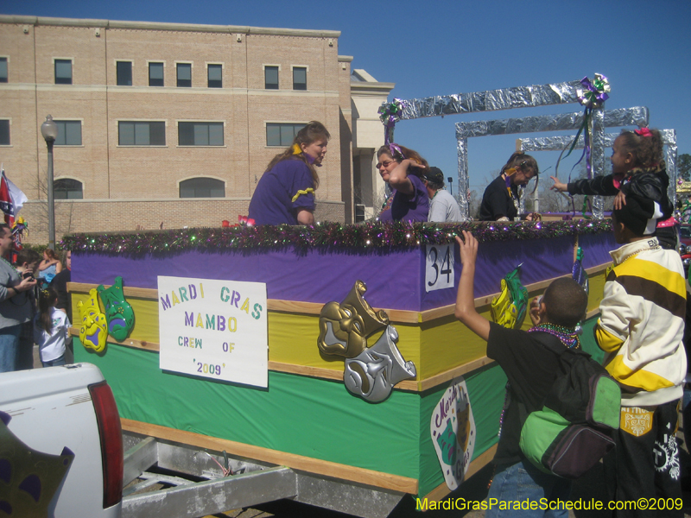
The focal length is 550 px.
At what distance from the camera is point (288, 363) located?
316 centimetres

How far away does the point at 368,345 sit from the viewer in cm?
285

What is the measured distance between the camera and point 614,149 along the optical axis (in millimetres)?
3551

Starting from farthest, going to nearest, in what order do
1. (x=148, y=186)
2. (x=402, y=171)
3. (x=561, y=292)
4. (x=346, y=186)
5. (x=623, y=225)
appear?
(x=346, y=186)
(x=148, y=186)
(x=402, y=171)
(x=623, y=225)
(x=561, y=292)

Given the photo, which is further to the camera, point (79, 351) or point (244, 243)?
point (79, 351)

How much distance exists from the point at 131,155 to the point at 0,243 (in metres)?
31.2

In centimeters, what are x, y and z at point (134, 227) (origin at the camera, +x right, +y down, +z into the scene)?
(-1299, -194, 3369)

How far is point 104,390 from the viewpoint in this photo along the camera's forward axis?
6.55 feet

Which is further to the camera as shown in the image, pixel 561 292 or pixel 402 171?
pixel 402 171

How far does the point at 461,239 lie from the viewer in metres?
2.95

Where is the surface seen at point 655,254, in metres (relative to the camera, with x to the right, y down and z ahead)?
(1.56, -0.02, 2.77)

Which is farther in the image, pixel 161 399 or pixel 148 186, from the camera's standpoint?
pixel 148 186

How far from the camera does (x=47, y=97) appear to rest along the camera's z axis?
3278 centimetres

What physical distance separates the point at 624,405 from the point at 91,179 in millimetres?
35235

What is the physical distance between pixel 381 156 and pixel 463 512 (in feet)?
8.72

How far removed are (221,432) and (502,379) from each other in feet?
6.19

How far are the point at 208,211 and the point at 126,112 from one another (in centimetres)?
776

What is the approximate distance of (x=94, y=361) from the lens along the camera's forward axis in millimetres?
4121

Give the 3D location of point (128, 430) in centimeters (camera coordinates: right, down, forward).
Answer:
(-153, 121, 386)

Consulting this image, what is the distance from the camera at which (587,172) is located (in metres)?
6.30

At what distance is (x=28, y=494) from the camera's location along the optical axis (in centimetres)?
169

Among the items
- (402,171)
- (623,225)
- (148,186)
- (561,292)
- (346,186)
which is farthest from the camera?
(346,186)

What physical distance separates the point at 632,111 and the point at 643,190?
9526 millimetres
